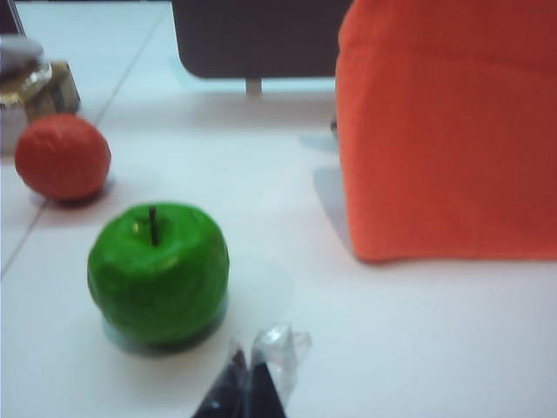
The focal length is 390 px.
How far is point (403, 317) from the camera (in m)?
0.265
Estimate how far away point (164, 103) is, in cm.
55.3
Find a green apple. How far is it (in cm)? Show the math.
Location: (159, 273)
Opposite edges: (87, 276), (228, 276)
Size in the image = 228 - 87 = 141 px
True size ≈ 7.6 cm
Distance = focal length · true size / size in the image = 390 · 7.6 / 141 = 21.0 cm
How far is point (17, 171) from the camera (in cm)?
33.2
